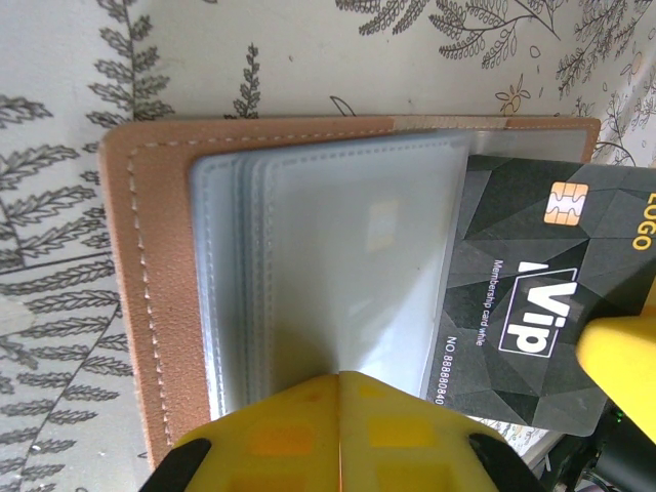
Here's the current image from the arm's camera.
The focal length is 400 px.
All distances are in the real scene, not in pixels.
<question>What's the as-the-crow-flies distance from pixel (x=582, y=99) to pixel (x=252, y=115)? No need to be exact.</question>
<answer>Roughly 138 mm.</answer>
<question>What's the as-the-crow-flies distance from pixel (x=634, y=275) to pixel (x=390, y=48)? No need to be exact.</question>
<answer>Roughly 85 mm.</answer>
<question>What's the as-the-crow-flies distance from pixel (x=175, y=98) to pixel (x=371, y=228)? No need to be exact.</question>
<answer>Roughly 43 mm.</answer>
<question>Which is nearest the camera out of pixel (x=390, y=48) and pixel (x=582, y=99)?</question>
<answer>Pixel (x=390, y=48).</answer>
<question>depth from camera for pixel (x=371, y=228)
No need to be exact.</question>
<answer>Roughly 83 mm.</answer>
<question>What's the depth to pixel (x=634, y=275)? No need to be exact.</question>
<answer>Roughly 103 mm.</answer>
